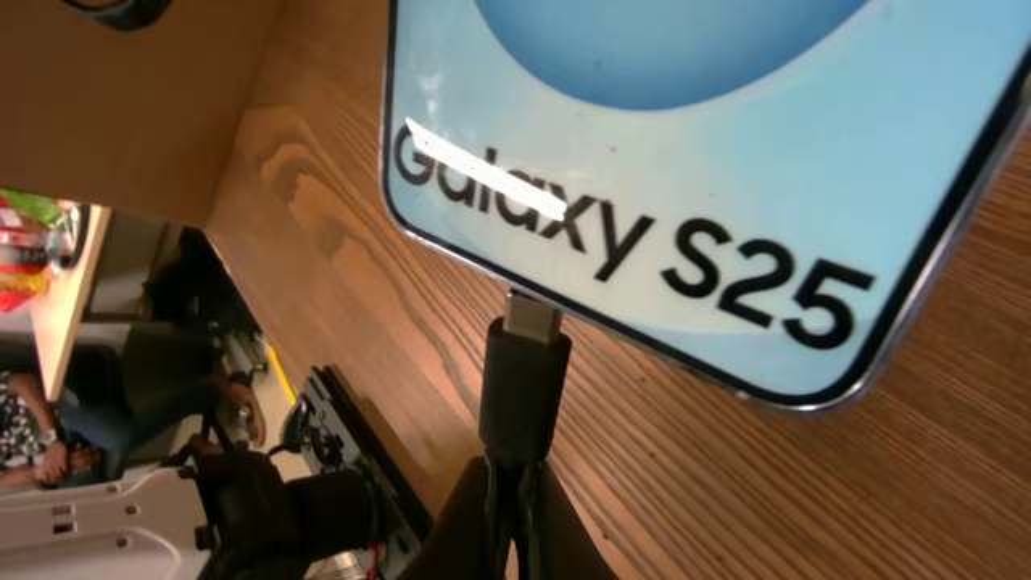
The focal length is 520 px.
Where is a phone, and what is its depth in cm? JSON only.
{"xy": [706, 166], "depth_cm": 5.2}
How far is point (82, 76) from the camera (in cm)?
58.3
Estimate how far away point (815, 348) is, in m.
0.050
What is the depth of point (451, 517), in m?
0.069
